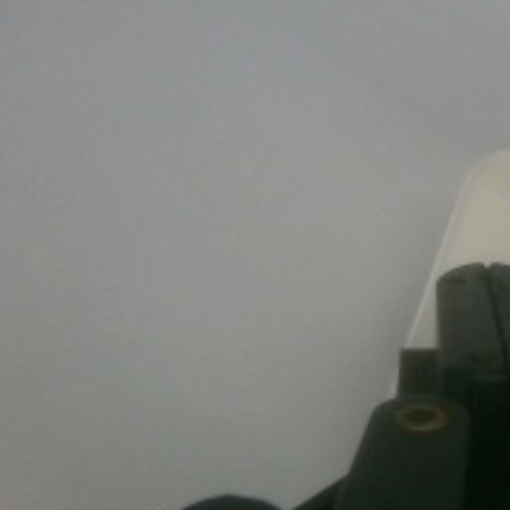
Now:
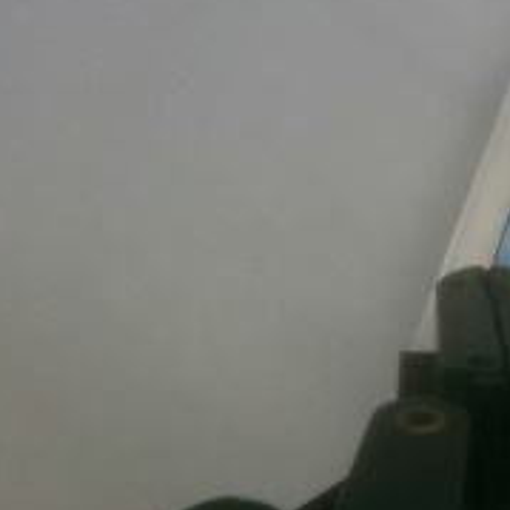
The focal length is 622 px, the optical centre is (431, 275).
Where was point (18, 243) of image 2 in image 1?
out of view
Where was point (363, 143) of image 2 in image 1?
[230, 411]
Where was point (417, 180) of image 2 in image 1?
[295, 462]
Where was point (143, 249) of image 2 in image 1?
out of view
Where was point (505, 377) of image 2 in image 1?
on the gripper
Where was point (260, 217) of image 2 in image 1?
out of view
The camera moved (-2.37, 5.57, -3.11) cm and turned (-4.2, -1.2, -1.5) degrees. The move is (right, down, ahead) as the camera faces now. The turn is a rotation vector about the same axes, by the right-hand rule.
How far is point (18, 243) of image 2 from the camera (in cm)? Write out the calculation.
Match in image 1: out of view, so can't triangulate
Estimated depth ≈ 16.3 cm
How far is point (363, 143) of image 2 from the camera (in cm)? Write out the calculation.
Match in image 1: (230, 411)
Lens distortion: small
Without the rotation = (230, 411) rotated by (4.2, 1.2, 1.5) degrees = (244, 358)
Disparity in y = 358 - 143 = 215 px
Pixels from centre = 358 - 275 = 83 px
Depth = (focal length * move down - pixels from centre * move ahead) / disparity = (622 * 5.57 - 83 * (-3.11)) / 215 = (3464.54 - (-258.13)) / 215 = 3722.67 / 215 = 17.3 cm
